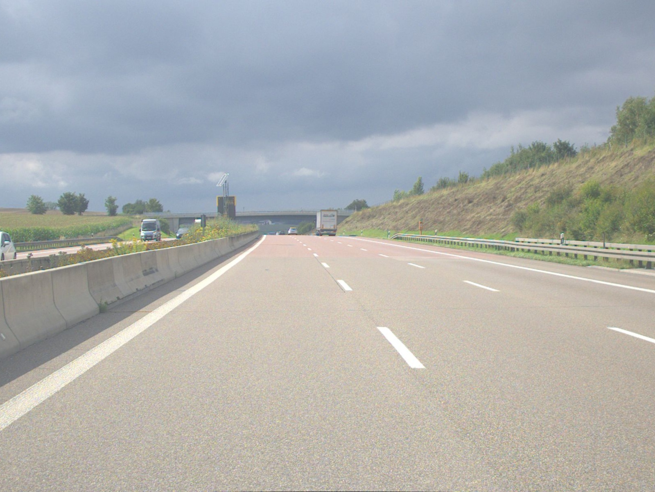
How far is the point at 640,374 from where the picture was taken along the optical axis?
14775 mm

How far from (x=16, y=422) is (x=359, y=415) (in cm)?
270

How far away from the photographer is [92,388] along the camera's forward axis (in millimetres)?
12892

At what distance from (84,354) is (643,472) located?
8727mm

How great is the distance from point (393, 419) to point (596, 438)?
1.69 meters

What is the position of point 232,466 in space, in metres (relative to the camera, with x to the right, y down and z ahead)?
(-0.60, 1.38, 8.88)

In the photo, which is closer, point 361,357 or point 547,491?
point 547,491

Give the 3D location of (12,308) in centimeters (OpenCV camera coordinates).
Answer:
(-365, 73, 1626)

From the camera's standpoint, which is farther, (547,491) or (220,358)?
(220,358)

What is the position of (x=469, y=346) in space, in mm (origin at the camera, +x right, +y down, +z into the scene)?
(1820, 1275, 17993)

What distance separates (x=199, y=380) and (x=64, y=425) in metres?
3.21

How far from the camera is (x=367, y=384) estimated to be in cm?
1362

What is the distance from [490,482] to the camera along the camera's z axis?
8.42 meters

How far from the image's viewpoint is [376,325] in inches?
842

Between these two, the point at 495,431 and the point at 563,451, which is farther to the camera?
the point at 495,431

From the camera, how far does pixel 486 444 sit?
393 inches

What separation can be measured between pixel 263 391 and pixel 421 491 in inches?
194

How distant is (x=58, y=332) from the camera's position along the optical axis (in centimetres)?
1844

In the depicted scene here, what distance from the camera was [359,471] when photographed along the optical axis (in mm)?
8787

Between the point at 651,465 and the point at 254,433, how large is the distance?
9.49 ft

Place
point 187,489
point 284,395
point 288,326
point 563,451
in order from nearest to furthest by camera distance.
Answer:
point 187,489 → point 563,451 → point 284,395 → point 288,326

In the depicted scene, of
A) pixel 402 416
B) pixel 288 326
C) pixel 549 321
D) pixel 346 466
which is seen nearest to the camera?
pixel 346 466

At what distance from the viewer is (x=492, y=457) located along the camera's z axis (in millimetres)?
9332
